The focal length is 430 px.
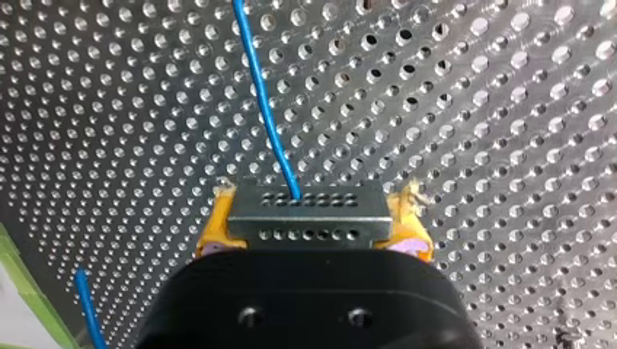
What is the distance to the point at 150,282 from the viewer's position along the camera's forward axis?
17.88 inches

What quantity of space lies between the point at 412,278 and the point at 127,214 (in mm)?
375

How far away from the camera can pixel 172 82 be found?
1.023ft

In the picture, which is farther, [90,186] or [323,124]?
[90,186]

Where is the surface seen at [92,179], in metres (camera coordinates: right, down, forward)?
(-0.194, 0.000, 0.395)

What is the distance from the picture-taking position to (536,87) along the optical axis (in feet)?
0.794

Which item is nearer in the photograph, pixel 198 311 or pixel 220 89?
pixel 198 311

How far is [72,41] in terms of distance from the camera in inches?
12.55

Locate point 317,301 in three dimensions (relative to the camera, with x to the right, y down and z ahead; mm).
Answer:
(2, 21, 77)

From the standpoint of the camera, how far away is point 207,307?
0.248 feet

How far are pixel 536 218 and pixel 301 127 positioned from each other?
6.50 inches

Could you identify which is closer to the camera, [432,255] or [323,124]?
[323,124]

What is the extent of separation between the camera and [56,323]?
1.874ft

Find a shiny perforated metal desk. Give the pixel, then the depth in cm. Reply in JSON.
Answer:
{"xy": [511, 109], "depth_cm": 25.2}

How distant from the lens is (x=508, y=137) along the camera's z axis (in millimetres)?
261

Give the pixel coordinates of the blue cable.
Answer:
(268, 121)

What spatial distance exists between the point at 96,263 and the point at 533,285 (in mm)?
416

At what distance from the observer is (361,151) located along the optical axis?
29.6 centimetres

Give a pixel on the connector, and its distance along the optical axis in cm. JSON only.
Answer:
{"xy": [306, 211], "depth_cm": 11.4}

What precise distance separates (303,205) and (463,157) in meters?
0.190
